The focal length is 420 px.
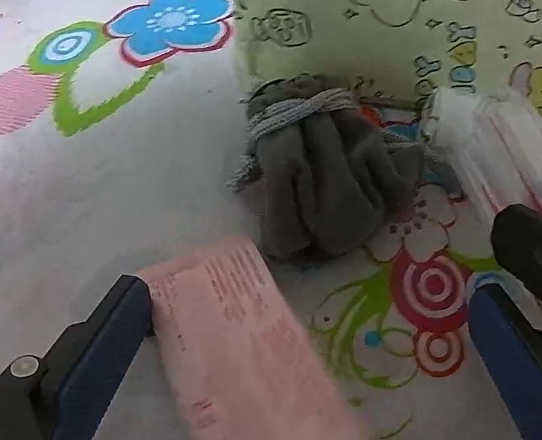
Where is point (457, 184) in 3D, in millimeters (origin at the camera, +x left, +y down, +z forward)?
(-73, -13, 151)

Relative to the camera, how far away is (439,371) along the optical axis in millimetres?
111

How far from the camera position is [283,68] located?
16.0cm

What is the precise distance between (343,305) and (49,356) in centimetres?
8.5

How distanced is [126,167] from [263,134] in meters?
0.063

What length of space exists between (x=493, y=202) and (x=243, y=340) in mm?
85

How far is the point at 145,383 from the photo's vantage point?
11.1cm

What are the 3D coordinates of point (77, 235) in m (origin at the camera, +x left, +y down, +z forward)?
(0.070, 0.007, 0.139)

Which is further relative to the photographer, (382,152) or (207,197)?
(207,197)

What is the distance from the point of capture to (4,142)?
166 millimetres

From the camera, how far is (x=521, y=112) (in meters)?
0.112

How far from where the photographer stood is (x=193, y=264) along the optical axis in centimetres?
12.4

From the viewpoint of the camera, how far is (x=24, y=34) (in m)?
0.223

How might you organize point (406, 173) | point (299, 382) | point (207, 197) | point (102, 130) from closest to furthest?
point (299, 382)
point (406, 173)
point (207, 197)
point (102, 130)

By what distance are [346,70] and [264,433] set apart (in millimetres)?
133

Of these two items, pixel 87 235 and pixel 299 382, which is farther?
pixel 87 235

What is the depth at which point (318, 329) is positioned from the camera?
12.1 cm

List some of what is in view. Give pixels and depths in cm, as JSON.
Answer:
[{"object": "pink tissue pack", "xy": [256, 383], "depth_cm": 10.2}]
